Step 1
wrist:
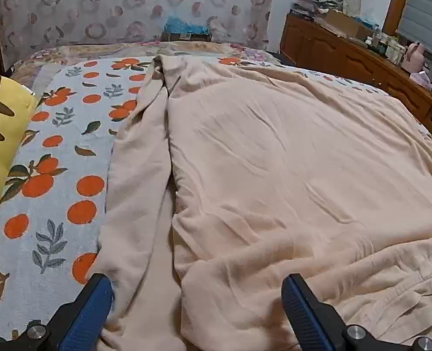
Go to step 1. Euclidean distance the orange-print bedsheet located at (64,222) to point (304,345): 155 millimeters.
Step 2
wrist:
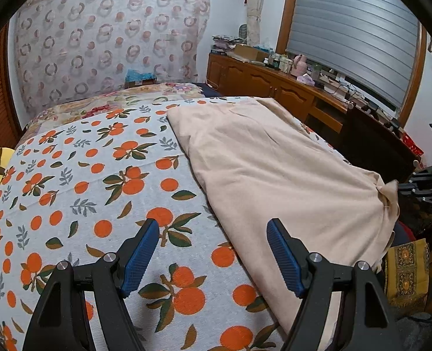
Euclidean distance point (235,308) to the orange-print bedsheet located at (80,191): 216 millimeters.
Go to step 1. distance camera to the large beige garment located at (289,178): 208 millimeters.
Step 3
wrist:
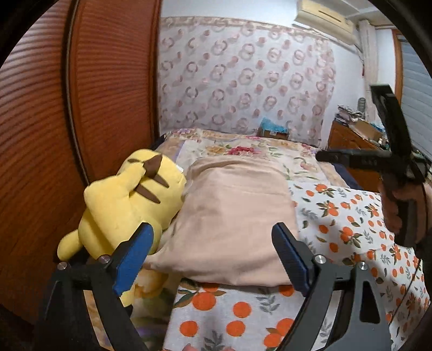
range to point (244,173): 293 millimeters.
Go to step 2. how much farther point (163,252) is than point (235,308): 27 millimeters.
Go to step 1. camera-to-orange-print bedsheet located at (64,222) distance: 154 millimeters.
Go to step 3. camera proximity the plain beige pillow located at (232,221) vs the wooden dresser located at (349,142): The plain beige pillow.
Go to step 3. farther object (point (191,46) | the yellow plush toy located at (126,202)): Point (191,46).
